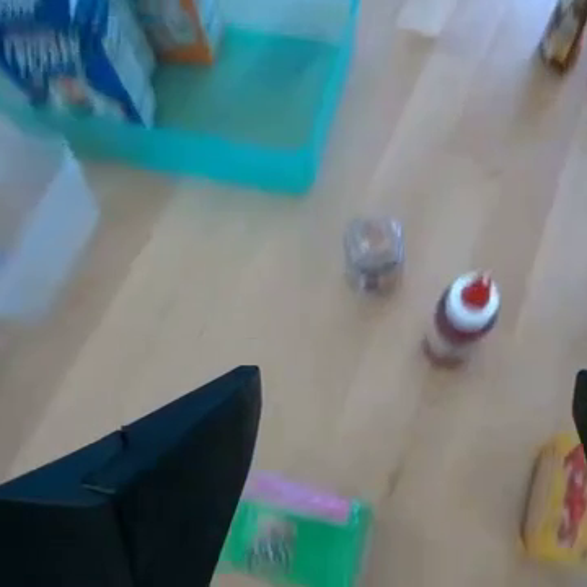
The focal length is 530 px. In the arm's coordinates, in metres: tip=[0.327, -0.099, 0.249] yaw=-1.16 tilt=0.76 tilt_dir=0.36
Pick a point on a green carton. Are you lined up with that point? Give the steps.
Green carton: pixel (284, 534)
Where the gripper would land, going straight down: (363, 483)
Offset right in the image: about -0.039 m
Offset up in the image: about -0.029 m
Image right, in the arm's axes = (cos(yaw), sin(yaw)) = (cos(-1.16), sin(-1.16)) = (0.399, -0.917)
Image up, in the arm's axes = (-sin(yaw), cos(yaw)) = (0.917, 0.399)
Move = offset right * image right + offset up * image up = -0.039 * (0.399, -0.917) + (-0.029) * (0.917, 0.399) = (-0.042, 0.024) m
New position = tip + move = (0.327, -0.099) + (-0.042, 0.024) = (0.285, -0.075) m
Length of the move = sqrt((-0.042)^2 + 0.024^2) = 0.048 m
Lined up (within 0.02 m)? 0.048 >= 0.02, so no
